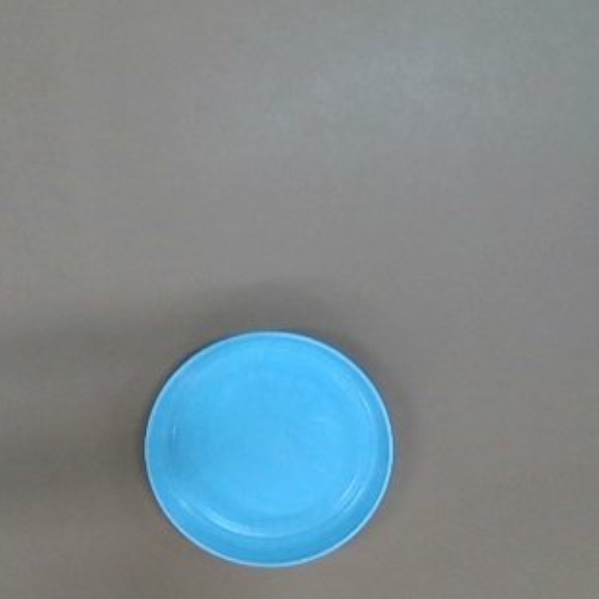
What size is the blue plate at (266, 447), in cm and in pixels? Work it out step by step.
Real size ≈ 19.9 cm
Edges: (145, 449), (393, 449)
Apparent size = 393 - 145 = 248 px
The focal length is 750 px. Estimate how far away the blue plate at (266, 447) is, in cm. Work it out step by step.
Depth = focal length × real size / apparent size = 750 × 19.9 / 248 = 60.2 cm
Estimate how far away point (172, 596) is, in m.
0.65
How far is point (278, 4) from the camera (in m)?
0.55
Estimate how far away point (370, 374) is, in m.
0.60
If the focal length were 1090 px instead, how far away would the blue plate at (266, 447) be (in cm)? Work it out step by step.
Depth = focal length × real size / apparent size = 1090 × 19.9 / 248 = 87.5 cm
